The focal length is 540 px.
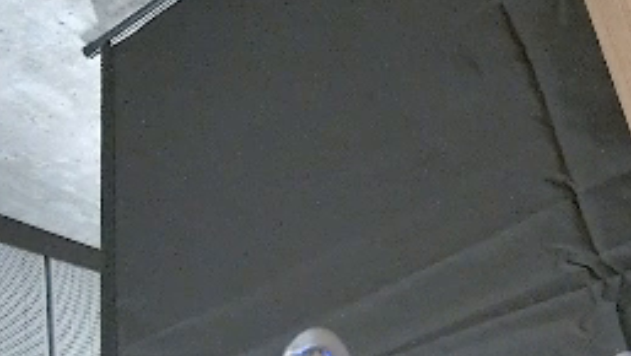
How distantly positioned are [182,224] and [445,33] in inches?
19.86

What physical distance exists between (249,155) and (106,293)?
0.323 meters

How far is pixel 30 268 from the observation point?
6.184ft

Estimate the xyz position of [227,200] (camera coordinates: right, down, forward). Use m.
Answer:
(-0.128, 0.038, 0.952)

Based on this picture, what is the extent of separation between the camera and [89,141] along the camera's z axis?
162.1 cm

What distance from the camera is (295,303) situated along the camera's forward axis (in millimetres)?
798

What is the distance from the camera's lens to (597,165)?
0.596 metres

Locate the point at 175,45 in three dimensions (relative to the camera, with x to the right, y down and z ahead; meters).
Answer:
(-0.232, -0.209, 1.189)

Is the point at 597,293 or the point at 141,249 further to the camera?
the point at 141,249

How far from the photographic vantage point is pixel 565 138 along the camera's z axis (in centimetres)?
63.3

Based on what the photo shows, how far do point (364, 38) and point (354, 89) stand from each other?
78 mm

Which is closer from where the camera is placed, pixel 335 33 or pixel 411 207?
pixel 411 207

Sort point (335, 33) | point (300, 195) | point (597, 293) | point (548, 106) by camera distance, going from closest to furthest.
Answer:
point (597, 293), point (548, 106), point (300, 195), point (335, 33)

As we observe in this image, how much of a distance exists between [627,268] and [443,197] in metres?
0.257

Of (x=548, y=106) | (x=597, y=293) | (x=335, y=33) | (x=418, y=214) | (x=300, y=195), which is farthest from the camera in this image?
(x=335, y=33)

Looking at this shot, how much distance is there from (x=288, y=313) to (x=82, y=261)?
1423 mm

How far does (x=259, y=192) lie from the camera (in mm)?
919

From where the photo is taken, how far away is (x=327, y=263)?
79.1cm

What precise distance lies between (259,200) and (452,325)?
0.385 m

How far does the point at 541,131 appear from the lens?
2.160 feet

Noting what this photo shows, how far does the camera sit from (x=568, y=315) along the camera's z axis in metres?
0.557

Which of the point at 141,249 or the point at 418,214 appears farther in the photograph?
the point at 141,249

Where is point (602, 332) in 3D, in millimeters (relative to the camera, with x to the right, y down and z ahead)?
(309, 148, 526)
